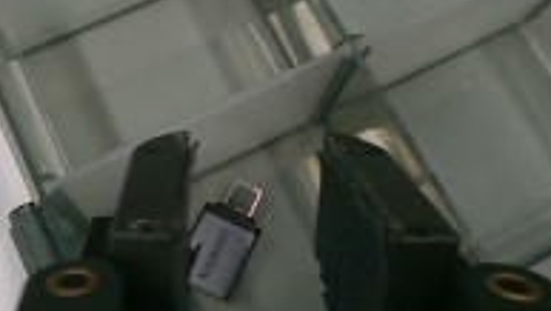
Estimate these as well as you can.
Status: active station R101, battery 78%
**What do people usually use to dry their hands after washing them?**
A towel

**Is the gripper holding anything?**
No, its jaws are open and it isn't holding anything.

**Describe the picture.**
A black two-jawed gripper is positioned over a clear divided container with a small grey and black USB adapter lying in one of its sections.

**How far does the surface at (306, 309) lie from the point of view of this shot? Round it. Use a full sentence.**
The distance between the camera and the surface at (306, 309) comes out to 0.15 m.

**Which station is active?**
R101

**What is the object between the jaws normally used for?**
It is used to connect a device or cable to a different type of USB port.

